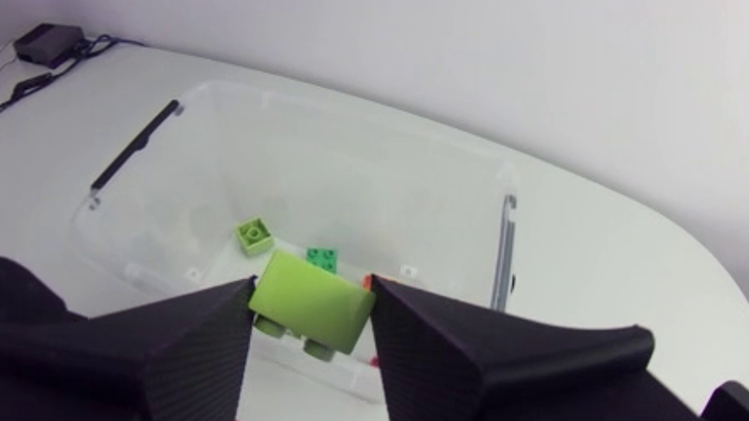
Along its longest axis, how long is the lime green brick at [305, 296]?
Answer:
approx. 3.0cm
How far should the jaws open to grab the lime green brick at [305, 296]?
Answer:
approx. 1.9cm
